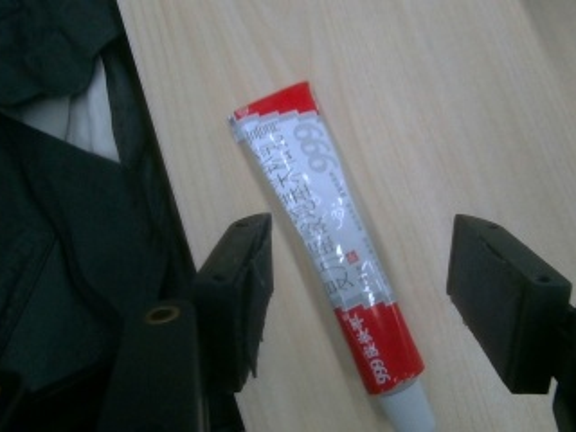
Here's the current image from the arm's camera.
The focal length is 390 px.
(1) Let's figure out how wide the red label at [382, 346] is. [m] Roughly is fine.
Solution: 0.02 m
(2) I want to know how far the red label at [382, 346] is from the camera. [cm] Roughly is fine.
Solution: 13 cm
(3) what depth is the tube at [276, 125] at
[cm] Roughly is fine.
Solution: 13 cm
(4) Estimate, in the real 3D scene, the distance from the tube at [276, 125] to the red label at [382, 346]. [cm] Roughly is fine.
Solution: 8 cm
